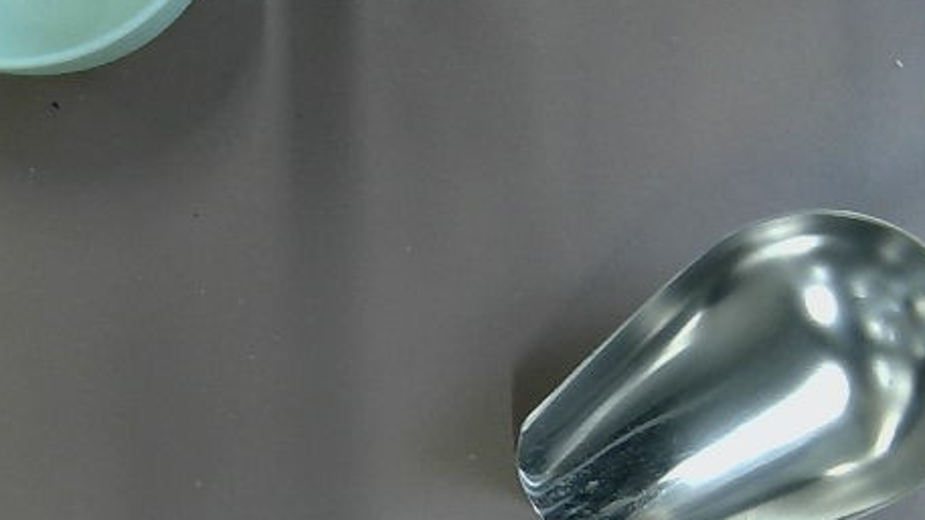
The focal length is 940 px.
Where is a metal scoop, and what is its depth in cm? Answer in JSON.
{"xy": [764, 399], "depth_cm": 30.2}
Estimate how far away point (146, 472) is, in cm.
33.4
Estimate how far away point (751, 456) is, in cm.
30.3
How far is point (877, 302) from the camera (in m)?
0.29
